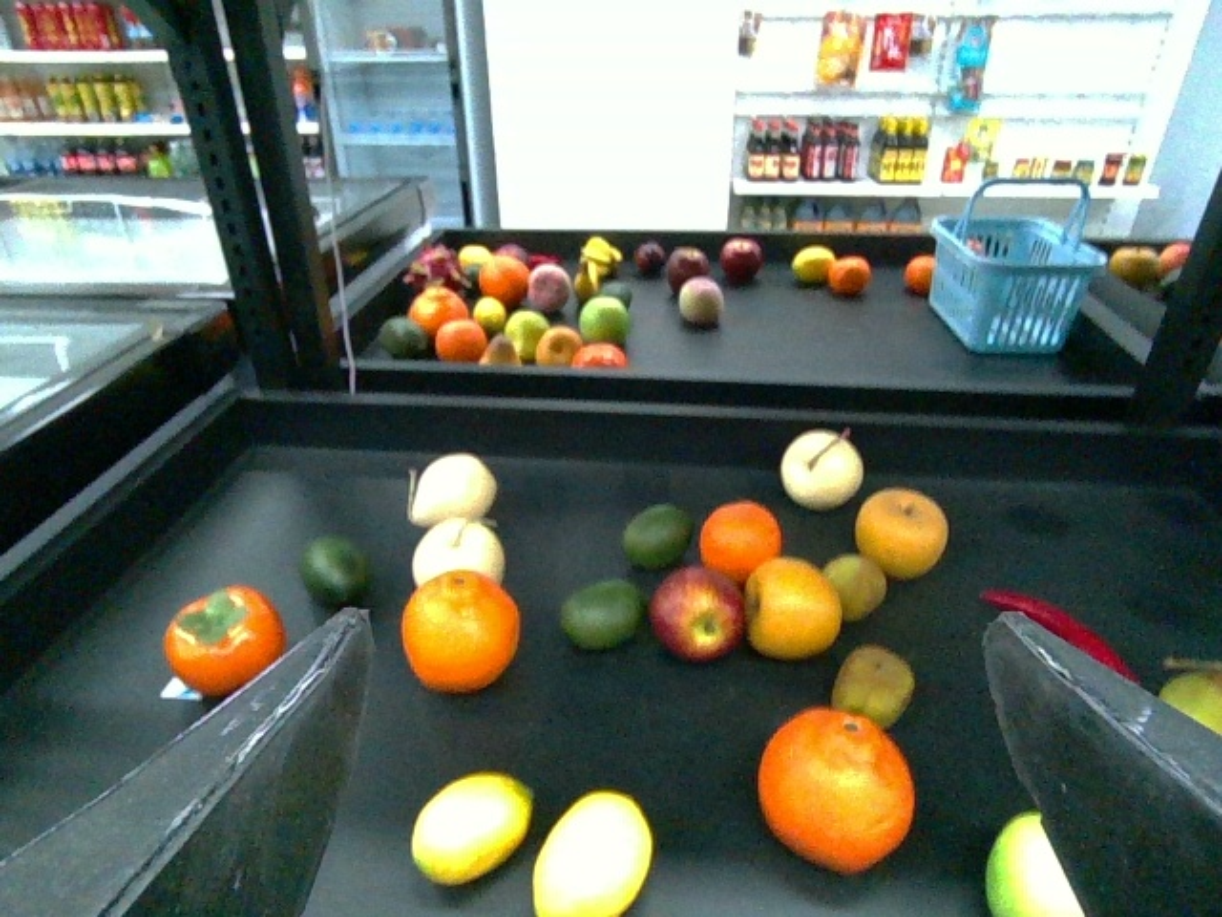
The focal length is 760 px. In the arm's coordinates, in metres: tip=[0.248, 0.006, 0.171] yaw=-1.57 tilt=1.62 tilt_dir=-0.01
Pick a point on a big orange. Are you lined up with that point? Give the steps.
Big orange: at (835, 788)
Spot straight below the gripper: below the picture
Gap right in the picture: about 0.123 m
Gap up in the picture: about 0.250 m
Picture right, in the arm's axes = (cos(yaw), sin(yaw)) = (cos(-1.57), sin(-1.57)) = (0.001, -1.000)
Picture up, in the arm's axes = (-sin(yaw), cos(yaw)) = (1.000, 0.001)
Move = gap right * picture right + gap up * picture up = 0.123 * (0.001, -1.000) + 0.250 * (1.000, 0.001) = (0.250, -0.123) m
New position = tip + move = (0.248, 0.006) + (0.250, -0.123) = (0.498, -0.117) m
Distance to move = sqrt(0.250^2 + (-0.123)^2) = 0.279 m
Lined up (within 0.02 m)? 0.279 >= 0.02, so no
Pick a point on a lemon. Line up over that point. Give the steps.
Lemon: at (592, 854)
Spot straight below the gripper: below the picture
Gap right in the picture: about -0.030 m
Gap up in the picture: about 0.222 m
Picture right, in the arm's axes = (cos(yaw), sin(yaw)) = (cos(-1.57), sin(-1.57)) = (0.001, -1.000)
Picture up, in the arm's axes = (-sin(yaw), cos(yaw)) = (1.000, 0.001)
Move = gap right * picture right + gap up * picture up = -0.030 * (0.001, -1.000) + 0.222 * (1.000, 0.001) = (0.222, 0.030) m
New position = tip + move = (0.248, 0.006) + (0.222, 0.030) = (0.470, 0.036) m
Distance to move = sqrt(0.222^2 + 0.030^2) = 0.224 m
Lined up to begin with (within 0.02 m)? 0.224 >= 0.02, so no
